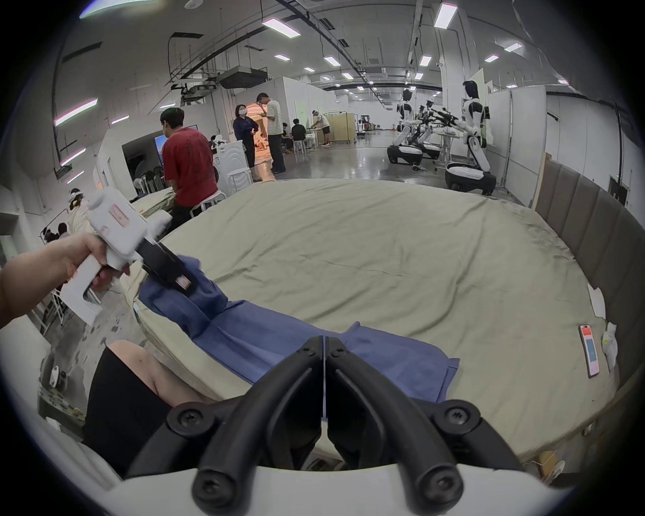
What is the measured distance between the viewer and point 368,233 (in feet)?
1.863

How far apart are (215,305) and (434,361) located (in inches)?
15.01

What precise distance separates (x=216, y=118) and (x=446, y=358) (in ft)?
29.130

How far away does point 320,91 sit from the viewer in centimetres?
568.4

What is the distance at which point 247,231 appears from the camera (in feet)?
2.192

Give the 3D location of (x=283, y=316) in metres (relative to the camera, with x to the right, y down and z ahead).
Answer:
(-0.070, 0.107, 0.336)

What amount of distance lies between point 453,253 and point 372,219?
0.291m

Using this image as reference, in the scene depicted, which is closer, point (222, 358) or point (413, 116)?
point (222, 358)

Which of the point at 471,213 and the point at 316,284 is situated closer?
the point at 316,284

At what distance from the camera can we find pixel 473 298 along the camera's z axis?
32.8cm

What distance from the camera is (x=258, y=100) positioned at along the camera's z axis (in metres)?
2.594

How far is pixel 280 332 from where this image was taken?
302 mm

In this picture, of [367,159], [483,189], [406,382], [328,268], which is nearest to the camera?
[406,382]

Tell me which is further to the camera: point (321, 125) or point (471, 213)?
point (321, 125)

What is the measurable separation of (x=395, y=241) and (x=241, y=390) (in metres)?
0.512

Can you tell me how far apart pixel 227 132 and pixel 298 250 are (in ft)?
26.829

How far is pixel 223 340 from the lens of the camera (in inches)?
11.34

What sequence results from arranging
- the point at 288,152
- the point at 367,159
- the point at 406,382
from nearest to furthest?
1. the point at 406,382
2. the point at 367,159
3. the point at 288,152

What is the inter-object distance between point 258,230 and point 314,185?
525mm

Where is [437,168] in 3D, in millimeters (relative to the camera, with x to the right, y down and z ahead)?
(2234, -1748, 3022)

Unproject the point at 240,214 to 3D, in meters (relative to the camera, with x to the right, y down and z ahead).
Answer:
(-0.379, -0.203, 0.824)

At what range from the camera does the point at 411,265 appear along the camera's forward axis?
0.437 metres

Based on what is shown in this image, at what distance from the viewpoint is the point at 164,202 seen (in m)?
1.288
